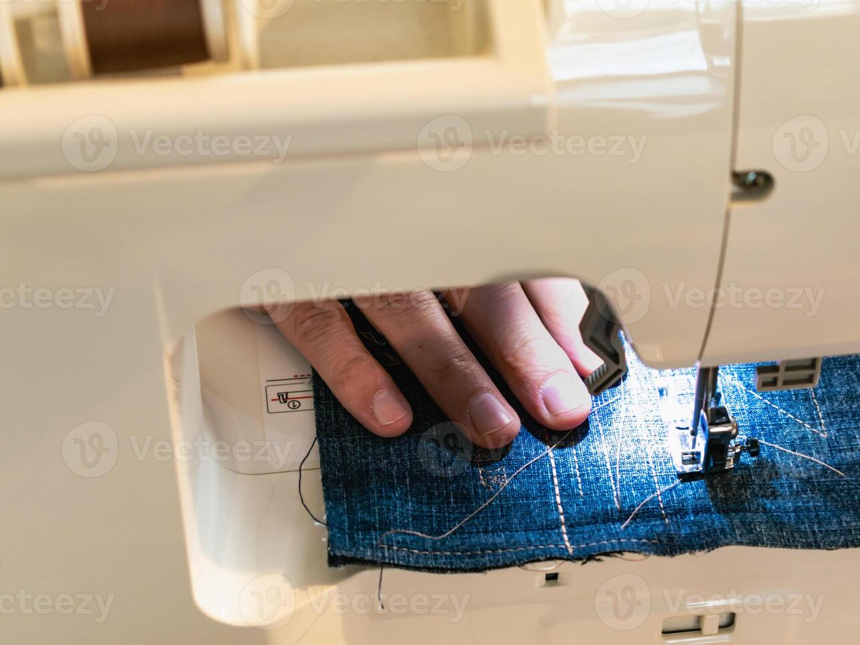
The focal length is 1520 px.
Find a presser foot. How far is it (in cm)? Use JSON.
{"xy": [710, 444], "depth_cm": 35.1}
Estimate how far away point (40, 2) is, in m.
0.284
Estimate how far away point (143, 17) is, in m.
0.283
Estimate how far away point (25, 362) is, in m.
0.305
